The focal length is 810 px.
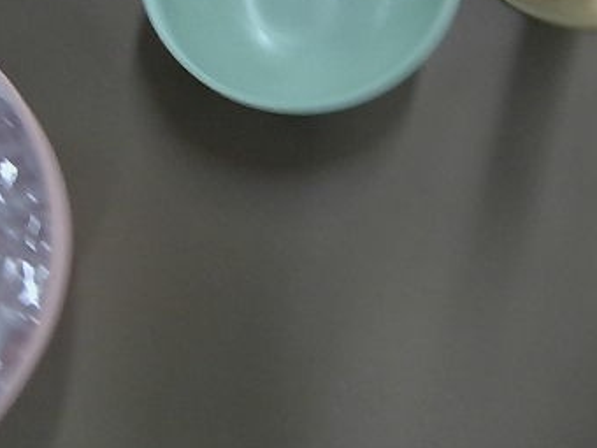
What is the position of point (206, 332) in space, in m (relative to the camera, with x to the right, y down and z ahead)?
(-0.043, 0.050, 0.381)

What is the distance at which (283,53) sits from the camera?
37.6 centimetres

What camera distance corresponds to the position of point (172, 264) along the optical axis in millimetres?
382

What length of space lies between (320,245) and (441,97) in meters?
0.09

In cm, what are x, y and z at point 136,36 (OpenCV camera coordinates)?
(-7.8, -9.0, 38.3)

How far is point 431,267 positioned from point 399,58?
9.9 cm

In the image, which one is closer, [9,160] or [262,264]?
[9,160]

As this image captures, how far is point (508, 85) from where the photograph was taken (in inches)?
14.87

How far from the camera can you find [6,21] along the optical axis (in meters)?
0.39

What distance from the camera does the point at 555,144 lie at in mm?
377

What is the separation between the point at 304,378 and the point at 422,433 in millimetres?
59

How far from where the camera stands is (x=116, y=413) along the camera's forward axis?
0.38 meters

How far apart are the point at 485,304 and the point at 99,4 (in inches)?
9.10

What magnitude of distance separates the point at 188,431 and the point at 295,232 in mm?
104

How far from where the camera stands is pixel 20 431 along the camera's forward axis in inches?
15.11

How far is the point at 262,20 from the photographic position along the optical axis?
1.234 feet

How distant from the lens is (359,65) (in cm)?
36.6

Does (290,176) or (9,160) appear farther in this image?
(290,176)

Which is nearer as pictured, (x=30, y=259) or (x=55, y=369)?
(x=30, y=259)

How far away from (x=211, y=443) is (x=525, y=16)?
9.74 inches

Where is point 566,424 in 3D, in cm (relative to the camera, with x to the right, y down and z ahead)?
(12.2, 9.1, 37.6)
